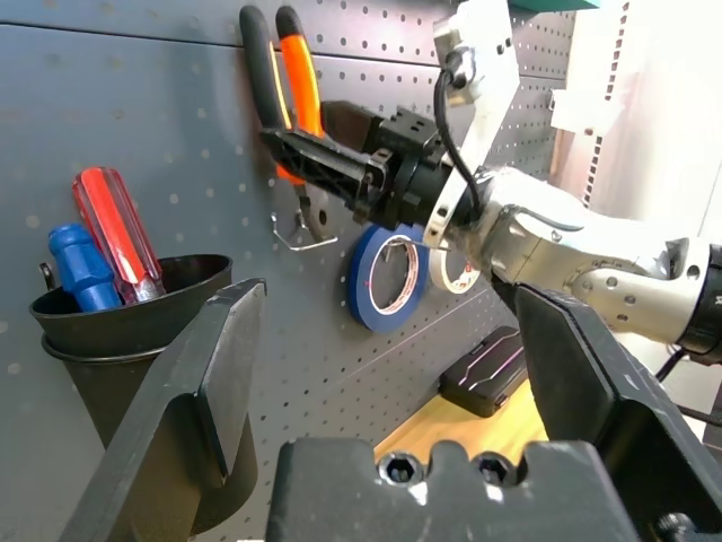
I want to know how far the spot at pixel (225,28) is from the camera.
[A] 26.7 cm
[B] 54.4 cm
[C] 110.8 cm
Answer: A
How far off is the blue tape roll seen at (386,277) from whoever took this picture?
[A] 91.1 cm
[B] 184.0 cm
[C] 45.1 cm
Answer: C
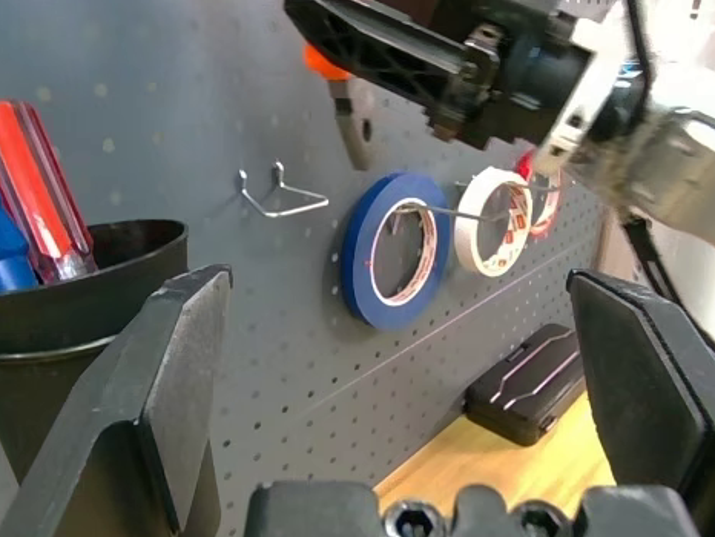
I want to know how far the spot at pixel (576,442) is from the camera.
[A] 38.6 cm
[B] 58.5 cm
Answer: B
How far off is the spot at pixel (299,157) from whoever took this picture?
[A] 18.9 cm
[B] 35.7 cm
Answer: B
